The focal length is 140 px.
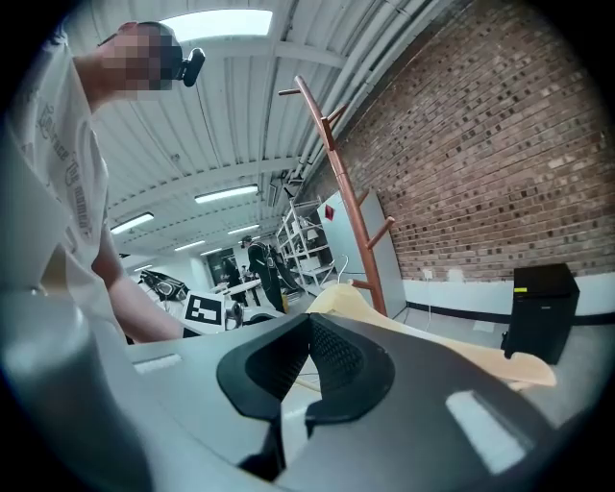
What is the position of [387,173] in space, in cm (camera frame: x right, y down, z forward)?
(86.9, -74.6, 139.9)

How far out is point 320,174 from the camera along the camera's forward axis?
8.671 feet

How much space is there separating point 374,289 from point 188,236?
5794 mm

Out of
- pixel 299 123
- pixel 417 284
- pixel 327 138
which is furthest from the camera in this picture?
pixel 299 123

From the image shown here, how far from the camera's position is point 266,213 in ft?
15.730

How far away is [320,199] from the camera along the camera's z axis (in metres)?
2.799

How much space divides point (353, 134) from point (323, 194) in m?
1.279

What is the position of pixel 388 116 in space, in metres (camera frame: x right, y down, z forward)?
(0.827, -1.288, 1.111)

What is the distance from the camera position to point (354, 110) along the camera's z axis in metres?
1.415

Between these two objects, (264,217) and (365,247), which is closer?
(365,247)

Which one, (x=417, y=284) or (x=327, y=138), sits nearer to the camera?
(x=327, y=138)

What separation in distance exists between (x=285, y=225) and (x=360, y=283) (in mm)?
3193

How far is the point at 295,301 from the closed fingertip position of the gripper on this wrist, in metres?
3.338

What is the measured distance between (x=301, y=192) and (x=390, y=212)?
8.712 feet

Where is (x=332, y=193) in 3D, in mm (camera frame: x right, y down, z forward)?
(412, -842, 2480)

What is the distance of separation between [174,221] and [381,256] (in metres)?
4.968

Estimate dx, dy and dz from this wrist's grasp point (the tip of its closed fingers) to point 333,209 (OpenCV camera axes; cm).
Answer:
(27.1, -38.1, 138.5)

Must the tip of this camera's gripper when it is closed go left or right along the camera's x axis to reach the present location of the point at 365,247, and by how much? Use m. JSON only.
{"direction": "right", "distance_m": 0.149}

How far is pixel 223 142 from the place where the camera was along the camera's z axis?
170.8cm

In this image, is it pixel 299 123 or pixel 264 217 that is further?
pixel 264 217

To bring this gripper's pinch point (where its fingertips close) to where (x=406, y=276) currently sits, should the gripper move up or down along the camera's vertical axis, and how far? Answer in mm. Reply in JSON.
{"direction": "down", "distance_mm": 361}

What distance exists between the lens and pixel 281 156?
2.549m

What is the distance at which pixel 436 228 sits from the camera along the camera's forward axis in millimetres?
1076

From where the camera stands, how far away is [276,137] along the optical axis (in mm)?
2030

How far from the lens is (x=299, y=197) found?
3.934 m

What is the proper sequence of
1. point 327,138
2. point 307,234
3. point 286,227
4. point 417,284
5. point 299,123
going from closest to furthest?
point 327,138
point 417,284
point 299,123
point 307,234
point 286,227

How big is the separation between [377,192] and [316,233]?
139.5 centimetres
